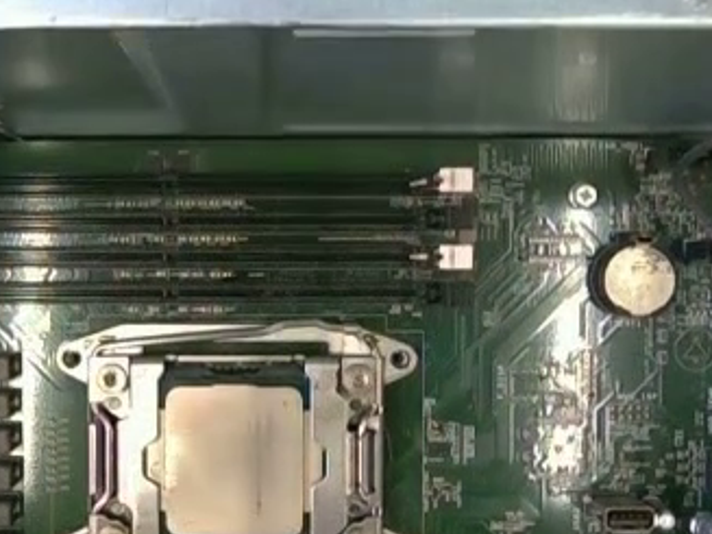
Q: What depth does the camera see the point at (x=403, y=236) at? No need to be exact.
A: Roughly 25 centimetres
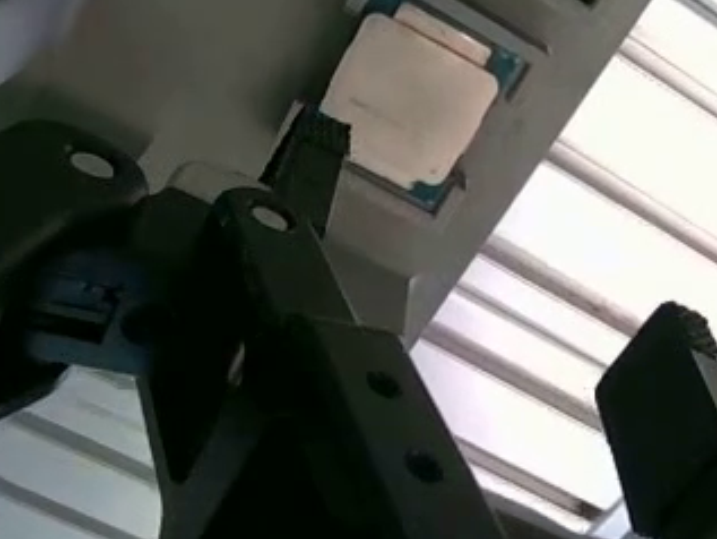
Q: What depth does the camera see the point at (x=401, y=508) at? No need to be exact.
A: Roughly 7 centimetres
